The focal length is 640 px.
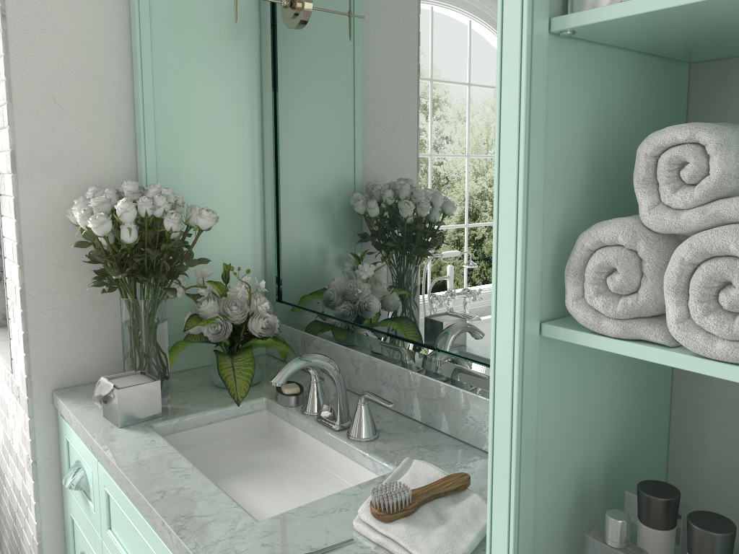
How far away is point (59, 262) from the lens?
1.95 m

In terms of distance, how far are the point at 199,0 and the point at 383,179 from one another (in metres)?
0.91

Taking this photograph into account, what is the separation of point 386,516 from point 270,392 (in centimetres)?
85

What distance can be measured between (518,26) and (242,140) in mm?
1520

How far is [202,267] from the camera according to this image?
217 cm

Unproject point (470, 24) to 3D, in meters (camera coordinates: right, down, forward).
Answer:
(0.23, -0.52, 1.48)

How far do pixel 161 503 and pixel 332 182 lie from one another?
103cm

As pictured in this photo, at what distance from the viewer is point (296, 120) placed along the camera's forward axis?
82.5 inches

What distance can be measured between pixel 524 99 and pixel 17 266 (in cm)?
164

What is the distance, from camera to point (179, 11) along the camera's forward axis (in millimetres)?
2042

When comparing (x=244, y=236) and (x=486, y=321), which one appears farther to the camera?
(x=244, y=236)

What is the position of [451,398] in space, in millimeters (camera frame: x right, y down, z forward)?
(205, 372, 1602)

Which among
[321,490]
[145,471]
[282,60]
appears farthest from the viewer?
[282,60]

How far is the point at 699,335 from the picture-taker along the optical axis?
723 millimetres

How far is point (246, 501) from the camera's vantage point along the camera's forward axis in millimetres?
1515

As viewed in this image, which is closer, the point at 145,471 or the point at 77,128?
the point at 145,471

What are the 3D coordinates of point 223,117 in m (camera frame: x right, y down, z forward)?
(-0.50, -0.45, 2.17)

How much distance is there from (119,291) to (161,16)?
87 cm

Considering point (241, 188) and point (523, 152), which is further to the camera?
point (241, 188)

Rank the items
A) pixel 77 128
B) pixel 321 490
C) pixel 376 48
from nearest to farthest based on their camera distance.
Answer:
1. pixel 321 490
2. pixel 376 48
3. pixel 77 128

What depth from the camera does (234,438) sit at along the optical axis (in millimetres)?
1858

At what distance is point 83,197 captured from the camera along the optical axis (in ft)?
5.84

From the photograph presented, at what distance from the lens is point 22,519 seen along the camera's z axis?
218 centimetres
